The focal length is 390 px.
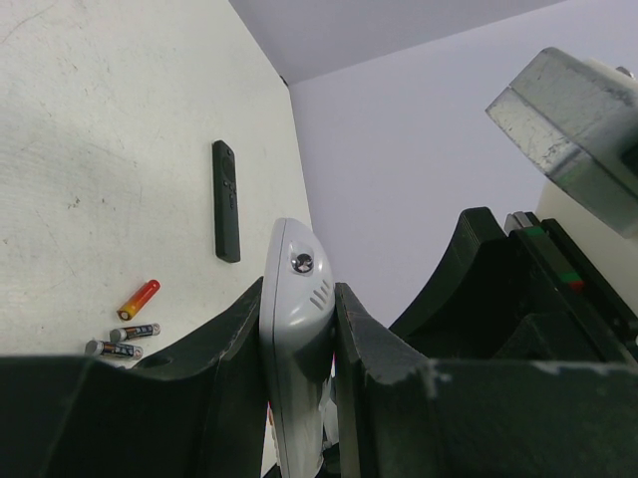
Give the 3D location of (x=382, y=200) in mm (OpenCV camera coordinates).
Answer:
(144, -95, 869)

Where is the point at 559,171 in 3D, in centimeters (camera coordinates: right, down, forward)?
(5.5, -1.6, 8.8)

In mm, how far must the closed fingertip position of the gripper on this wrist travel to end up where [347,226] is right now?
739

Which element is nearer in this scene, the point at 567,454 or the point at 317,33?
the point at 567,454

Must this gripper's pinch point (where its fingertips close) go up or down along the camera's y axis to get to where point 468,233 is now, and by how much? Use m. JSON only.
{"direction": "up", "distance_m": 0.021}

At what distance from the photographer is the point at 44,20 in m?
0.267

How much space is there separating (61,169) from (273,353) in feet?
0.757

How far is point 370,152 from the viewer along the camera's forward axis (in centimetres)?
89.0

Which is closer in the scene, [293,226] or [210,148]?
[293,226]

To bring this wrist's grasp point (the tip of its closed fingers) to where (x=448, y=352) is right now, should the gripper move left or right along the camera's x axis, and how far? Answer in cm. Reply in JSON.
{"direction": "right", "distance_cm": 6.3}

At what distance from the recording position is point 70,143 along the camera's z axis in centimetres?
26.6

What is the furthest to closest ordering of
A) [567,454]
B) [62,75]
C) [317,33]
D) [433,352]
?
[317,33], [62,75], [433,352], [567,454]

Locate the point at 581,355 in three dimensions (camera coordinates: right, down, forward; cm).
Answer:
(6.9, 2.9, 10.1)

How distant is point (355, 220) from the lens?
87.9 centimetres

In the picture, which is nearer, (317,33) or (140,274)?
(140,274)

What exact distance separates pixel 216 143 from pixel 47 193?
255 millimetres

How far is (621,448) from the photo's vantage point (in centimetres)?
2.9

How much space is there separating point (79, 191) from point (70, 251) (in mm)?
44

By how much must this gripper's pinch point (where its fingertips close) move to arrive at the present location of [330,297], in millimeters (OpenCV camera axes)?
(9, -1, -32)

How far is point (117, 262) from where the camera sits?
0.942 ft

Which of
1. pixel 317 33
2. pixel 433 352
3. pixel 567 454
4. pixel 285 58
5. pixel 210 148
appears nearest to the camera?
pixel 567 454

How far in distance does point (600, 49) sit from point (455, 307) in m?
0.908

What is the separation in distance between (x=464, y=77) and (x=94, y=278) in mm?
849

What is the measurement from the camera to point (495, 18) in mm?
836

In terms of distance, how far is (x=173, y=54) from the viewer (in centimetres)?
43.1

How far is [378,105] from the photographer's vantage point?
899mm
